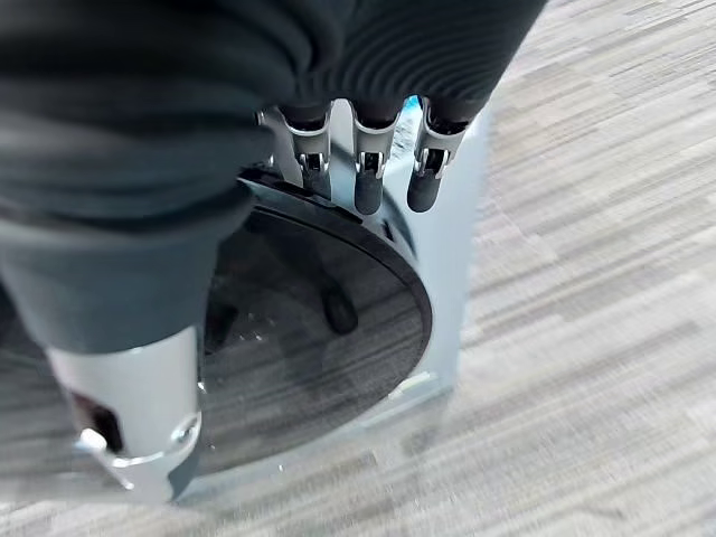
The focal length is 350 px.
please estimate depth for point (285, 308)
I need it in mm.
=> 262 millimeters
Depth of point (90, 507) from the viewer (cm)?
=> 63.3 centimeters
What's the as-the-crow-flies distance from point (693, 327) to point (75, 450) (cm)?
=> 86.6 centimeters
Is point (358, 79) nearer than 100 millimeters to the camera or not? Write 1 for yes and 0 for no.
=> 1
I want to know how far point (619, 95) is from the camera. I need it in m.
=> 0.896 meters
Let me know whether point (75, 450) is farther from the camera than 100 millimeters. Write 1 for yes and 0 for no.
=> 1
